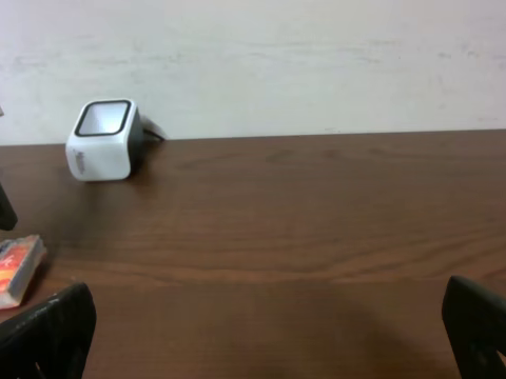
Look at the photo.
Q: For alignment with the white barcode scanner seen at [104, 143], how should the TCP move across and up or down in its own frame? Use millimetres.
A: left: 220 mm, down: 68 mm
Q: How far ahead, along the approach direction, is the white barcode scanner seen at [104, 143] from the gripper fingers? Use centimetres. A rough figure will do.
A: 38 cm
